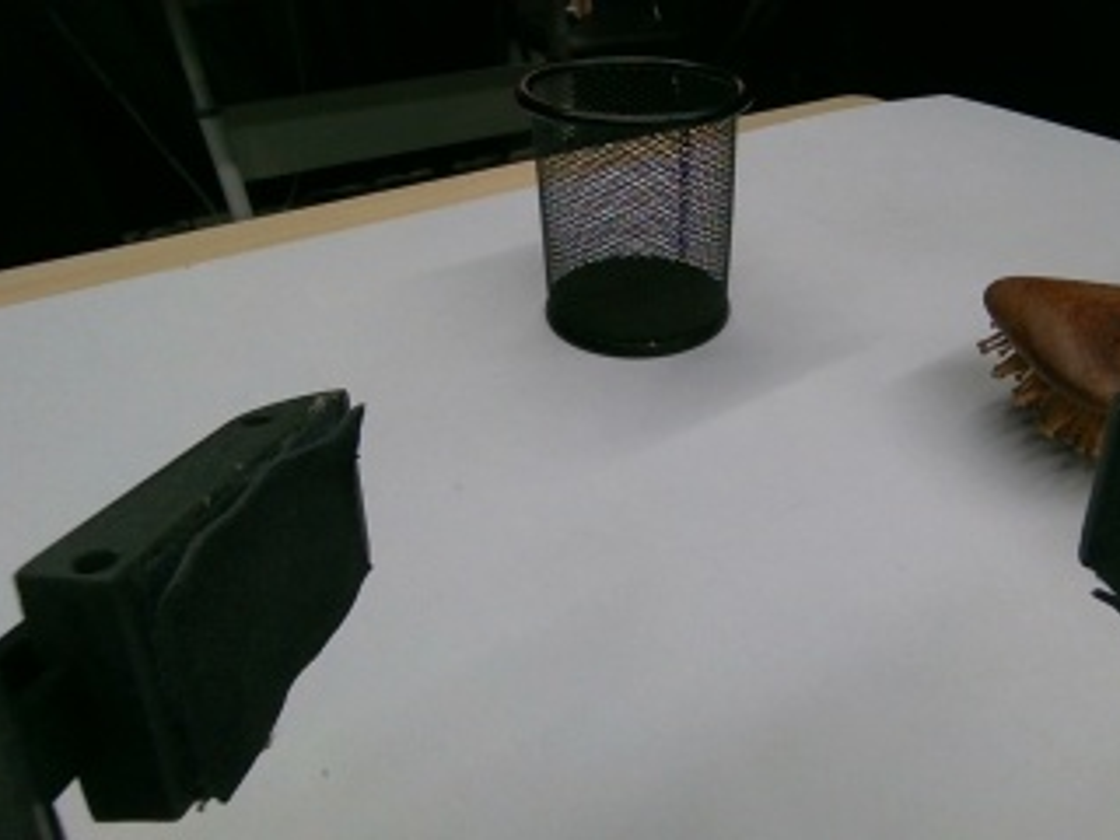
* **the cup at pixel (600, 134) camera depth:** 0.26 metres
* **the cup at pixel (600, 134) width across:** 0.08 metres
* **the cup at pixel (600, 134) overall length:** 0.13 metres
